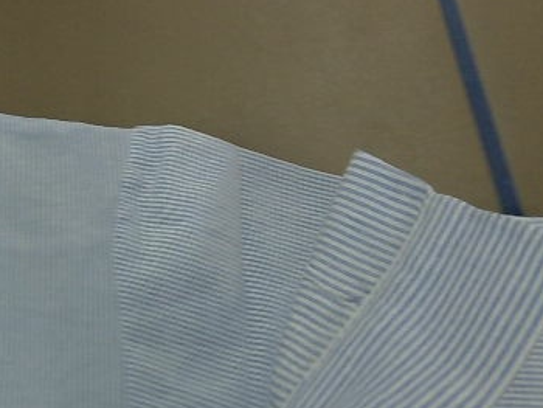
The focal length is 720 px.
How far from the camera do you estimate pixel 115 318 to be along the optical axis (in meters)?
0.342

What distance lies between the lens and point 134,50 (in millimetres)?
405

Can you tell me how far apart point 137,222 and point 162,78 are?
88 mm

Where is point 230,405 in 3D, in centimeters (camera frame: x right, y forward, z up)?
(-1.9, 32.6, -9.0)

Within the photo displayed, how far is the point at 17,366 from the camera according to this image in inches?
13.07

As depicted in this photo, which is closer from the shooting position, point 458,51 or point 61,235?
point 61,235

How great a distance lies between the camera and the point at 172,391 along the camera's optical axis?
0.328 meters

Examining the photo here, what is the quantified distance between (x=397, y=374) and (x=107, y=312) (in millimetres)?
158

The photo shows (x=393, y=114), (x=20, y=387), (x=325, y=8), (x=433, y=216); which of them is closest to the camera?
(x=433, y=216)

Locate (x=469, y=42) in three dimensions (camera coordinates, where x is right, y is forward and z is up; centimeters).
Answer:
(11.0, 40.4, 9.0)

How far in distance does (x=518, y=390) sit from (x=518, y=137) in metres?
0.153

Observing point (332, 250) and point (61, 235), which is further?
point (61, 235)

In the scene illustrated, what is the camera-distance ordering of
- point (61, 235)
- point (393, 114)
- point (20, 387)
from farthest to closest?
point (393, 114) → point (61, 235) → point (20, 387)

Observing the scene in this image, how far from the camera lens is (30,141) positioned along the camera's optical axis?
1.248ft

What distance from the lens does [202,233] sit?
0.360 m

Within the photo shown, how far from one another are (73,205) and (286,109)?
0.124m

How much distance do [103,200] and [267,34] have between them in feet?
0.441

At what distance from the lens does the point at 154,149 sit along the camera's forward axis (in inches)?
14.91

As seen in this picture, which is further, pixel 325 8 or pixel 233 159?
pixel 325 8

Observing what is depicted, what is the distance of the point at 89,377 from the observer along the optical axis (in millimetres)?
330

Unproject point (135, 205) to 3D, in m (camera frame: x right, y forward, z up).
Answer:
(-0.070, 0.366, -0.001)

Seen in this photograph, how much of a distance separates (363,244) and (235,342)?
10.0 centimetres

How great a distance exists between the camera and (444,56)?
1.313ft
